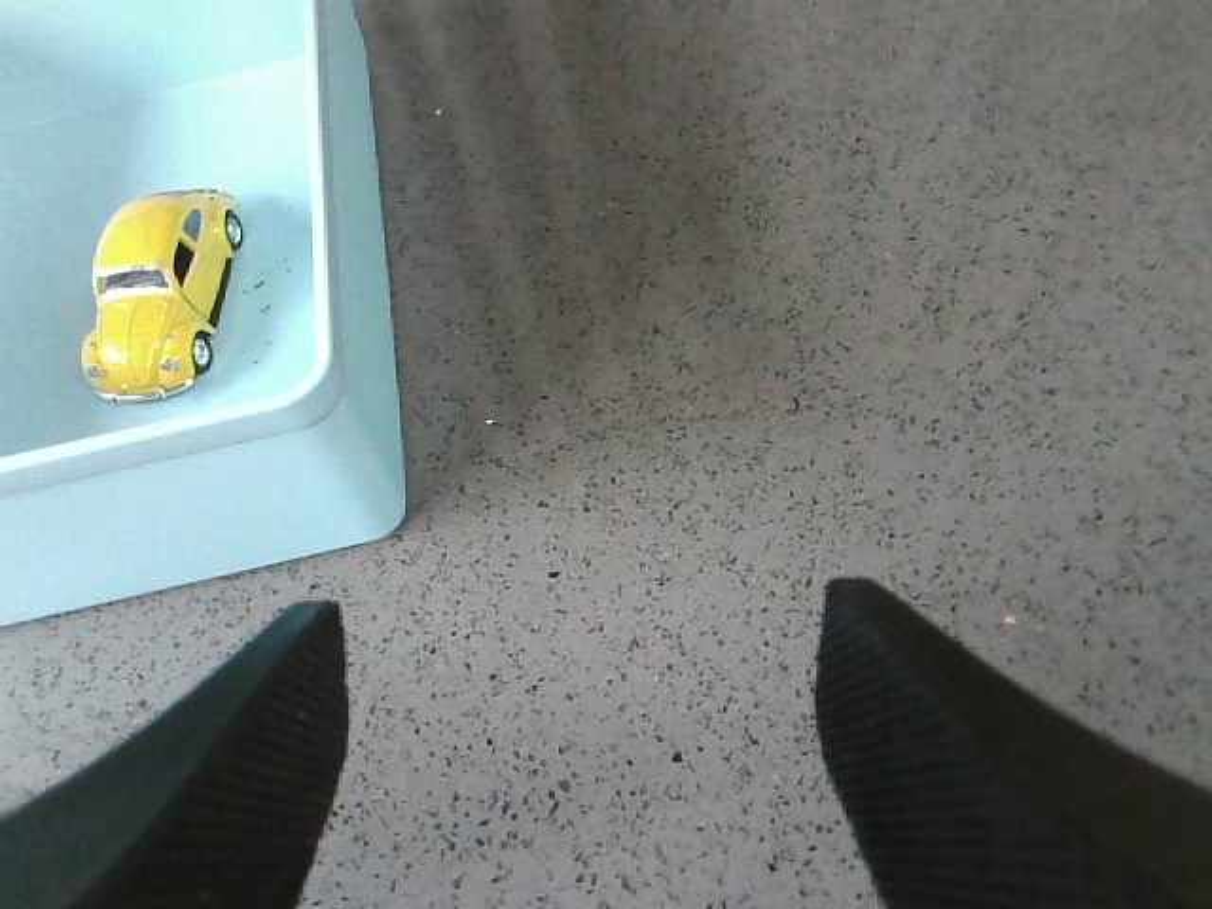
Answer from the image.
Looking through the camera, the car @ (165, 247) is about 0.382 meters away.
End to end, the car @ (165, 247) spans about 0.095 meters.
